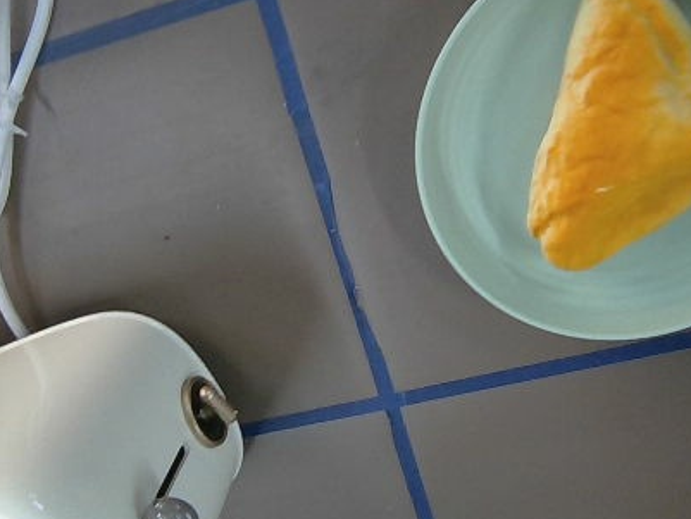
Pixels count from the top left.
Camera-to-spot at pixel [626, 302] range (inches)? The camera is 16.3 inches from the spot at pixel [626, 302].
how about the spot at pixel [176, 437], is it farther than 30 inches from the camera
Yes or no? No.
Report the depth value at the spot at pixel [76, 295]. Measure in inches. Around 18.2 inches.
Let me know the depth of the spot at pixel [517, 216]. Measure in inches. That's 16.1 inches.
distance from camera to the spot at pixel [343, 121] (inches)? Around 15.9 inches.
